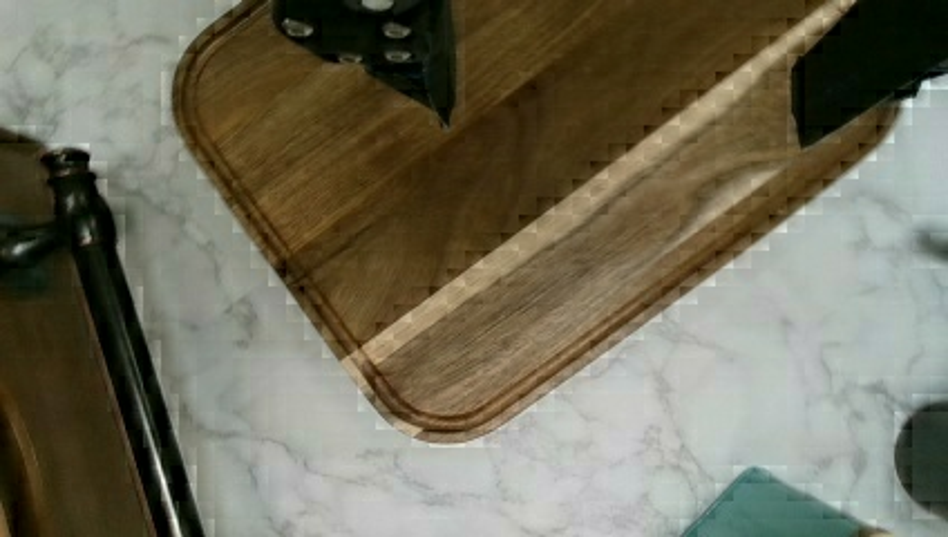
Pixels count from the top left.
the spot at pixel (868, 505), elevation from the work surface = 0.0 centimeters
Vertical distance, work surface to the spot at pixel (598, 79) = 1.7 centimeters
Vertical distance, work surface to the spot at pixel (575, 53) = 1.7 centimeters
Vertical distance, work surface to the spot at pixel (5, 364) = 10.2 centimeters
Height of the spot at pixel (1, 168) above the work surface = 5.4 centimeters
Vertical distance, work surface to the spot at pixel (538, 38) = 1.7 centimeters
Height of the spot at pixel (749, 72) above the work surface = 1.7 centimeters
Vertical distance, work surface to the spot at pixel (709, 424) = 0.0 centimeters
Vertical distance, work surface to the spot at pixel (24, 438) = 10.4 centimeters
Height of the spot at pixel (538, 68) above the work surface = 1.6 centimeters
